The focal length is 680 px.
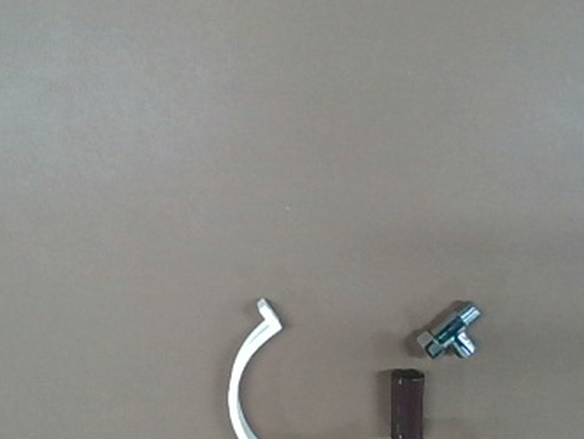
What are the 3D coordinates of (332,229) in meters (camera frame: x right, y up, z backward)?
(0.035, -0.009, -0.597)

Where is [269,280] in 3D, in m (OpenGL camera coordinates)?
(-0.020, -0.054, -0.599)

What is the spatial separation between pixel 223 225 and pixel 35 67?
20.7 cm

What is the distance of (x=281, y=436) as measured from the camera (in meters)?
0.61

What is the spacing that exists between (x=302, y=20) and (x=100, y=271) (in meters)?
0.28

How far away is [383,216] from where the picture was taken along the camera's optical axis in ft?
1.96

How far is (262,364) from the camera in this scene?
0.61 metres

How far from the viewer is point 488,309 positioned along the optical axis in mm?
607

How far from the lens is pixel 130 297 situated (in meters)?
0.60

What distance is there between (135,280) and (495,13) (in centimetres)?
38.4

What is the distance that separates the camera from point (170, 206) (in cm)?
59.1

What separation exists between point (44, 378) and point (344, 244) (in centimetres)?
29.5

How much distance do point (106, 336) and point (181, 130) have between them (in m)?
0.19

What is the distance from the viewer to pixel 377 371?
609 millimetres

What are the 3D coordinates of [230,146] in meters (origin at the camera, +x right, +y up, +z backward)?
(-0.053, 0.062, -0.589)

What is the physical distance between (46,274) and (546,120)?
45.6 cm

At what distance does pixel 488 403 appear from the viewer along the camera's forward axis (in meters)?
0.61

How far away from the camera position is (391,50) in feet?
1.92
